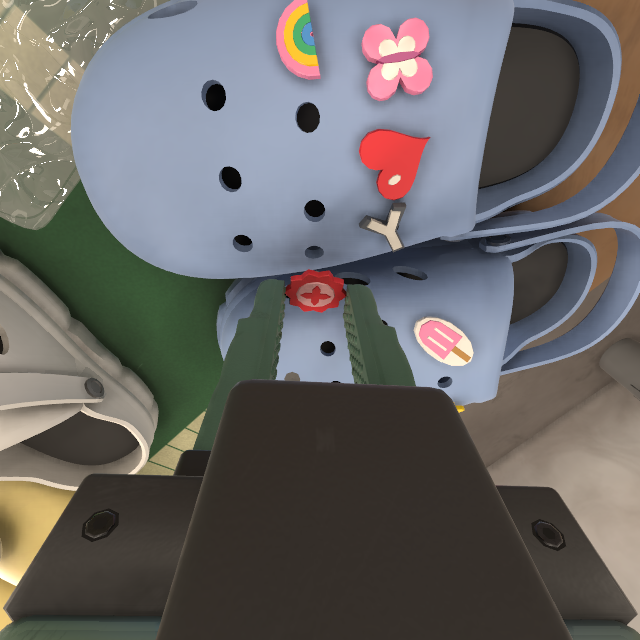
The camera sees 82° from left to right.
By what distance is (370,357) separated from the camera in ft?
0.38

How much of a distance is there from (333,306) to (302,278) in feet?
0.08

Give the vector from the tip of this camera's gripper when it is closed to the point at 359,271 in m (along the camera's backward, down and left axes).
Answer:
(-0.053, -0.020, -0.026)

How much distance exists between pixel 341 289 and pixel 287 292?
0.02 metres

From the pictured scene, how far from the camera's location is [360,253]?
0.18 m

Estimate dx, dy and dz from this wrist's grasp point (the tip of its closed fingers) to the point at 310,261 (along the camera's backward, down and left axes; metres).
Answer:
(-0.012, -0.019, 0.002)

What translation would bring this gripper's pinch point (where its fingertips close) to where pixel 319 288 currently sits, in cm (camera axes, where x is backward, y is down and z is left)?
(1.1, -0.4, -0.2)

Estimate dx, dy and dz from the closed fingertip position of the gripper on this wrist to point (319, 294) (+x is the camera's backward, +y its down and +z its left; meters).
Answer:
(0.008, -0.001, -0.002)

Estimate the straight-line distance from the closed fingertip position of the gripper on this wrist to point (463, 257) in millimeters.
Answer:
121

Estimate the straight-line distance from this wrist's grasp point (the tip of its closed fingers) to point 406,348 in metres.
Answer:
0.07

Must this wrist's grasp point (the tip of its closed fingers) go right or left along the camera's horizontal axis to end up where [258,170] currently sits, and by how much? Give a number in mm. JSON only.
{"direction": "left", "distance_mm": 22}

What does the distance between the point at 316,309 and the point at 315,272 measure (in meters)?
0.02

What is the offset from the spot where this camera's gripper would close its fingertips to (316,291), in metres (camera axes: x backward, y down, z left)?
(0.010, -0.003, -0.001)

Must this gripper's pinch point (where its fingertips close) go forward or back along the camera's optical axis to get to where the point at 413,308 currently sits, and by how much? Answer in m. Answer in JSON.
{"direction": "forward", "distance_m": 0.041}

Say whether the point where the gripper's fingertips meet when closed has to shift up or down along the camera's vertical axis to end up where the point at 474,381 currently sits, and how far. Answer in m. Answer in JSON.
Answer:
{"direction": "down", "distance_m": 0.048}

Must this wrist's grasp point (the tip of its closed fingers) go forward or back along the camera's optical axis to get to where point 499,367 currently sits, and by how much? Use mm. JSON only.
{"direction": "forward", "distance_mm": 51}

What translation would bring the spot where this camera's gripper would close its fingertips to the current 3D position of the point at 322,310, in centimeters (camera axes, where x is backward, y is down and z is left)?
(-0.3, 0.5, -0.4)

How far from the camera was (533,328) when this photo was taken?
0.31m

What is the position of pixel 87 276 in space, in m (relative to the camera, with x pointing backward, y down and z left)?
(-0.238, -0.028, 0.152)

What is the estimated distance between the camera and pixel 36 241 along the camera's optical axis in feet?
0.72
